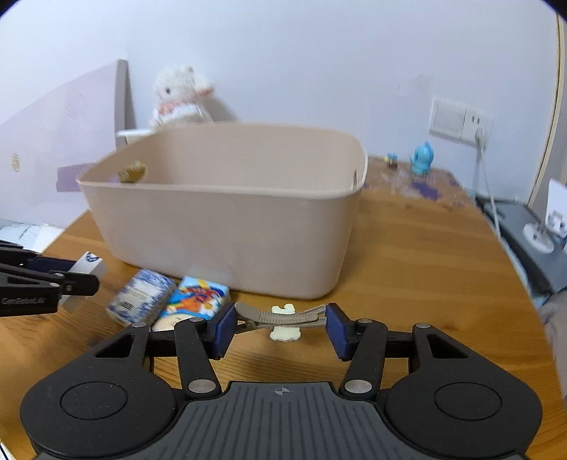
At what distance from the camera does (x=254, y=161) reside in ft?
1.19

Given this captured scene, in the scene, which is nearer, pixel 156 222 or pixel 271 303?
pixel 156 222

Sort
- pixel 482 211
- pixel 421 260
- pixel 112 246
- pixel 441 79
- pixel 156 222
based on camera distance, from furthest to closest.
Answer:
pixel 482 211 → pixel 441 79 → pixel 421 260 → pixel 112 246 → pixel 156 222

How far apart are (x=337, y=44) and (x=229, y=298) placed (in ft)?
1.81

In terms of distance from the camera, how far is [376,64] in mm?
447

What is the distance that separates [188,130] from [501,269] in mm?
500

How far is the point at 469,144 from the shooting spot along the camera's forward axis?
498 millimetres

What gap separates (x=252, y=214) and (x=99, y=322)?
0.20 meters

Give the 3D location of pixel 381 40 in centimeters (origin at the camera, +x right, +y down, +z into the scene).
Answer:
(21.5, -45.0, 40.7)

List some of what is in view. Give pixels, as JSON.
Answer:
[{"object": "cream charm", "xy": [285, 334]}]

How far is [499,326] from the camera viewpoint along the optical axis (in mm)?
208

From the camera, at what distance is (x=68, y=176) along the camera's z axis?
0.66 m

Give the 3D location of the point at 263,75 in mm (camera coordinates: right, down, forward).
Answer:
(-40, -398, 511)

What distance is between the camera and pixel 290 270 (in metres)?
0.21

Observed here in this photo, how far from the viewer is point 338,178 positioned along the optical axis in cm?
33.7

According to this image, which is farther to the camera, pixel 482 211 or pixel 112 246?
pixel 482 211

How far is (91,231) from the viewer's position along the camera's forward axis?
1.147 ft

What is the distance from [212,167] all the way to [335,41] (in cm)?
39.5
